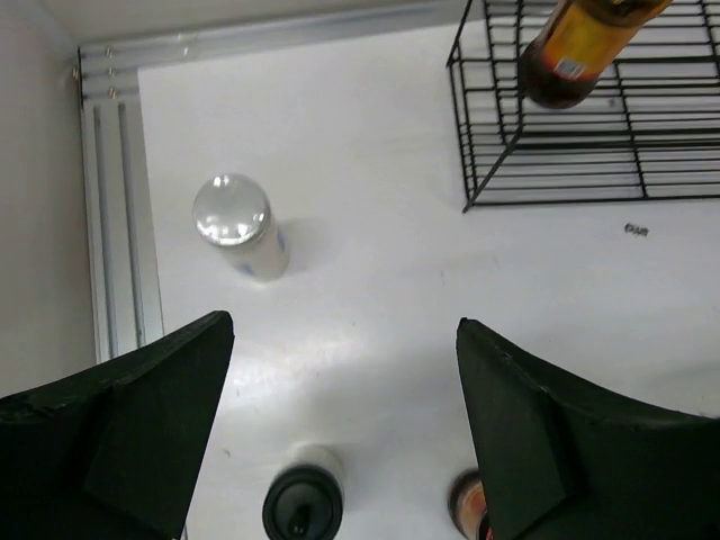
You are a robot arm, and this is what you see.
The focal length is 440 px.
Is the white bottle near (304, 495) right of the gripper or left of it?
Answer:
left
